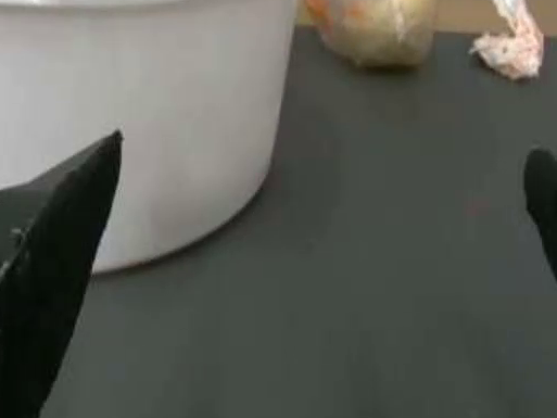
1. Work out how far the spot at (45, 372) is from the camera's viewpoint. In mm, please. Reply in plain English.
About 95 mm.
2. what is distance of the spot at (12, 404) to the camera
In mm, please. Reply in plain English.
Close to 84 mm.
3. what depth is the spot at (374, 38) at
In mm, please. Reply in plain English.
That's 369 mm.
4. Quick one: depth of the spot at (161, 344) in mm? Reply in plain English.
180 mm, roughly.
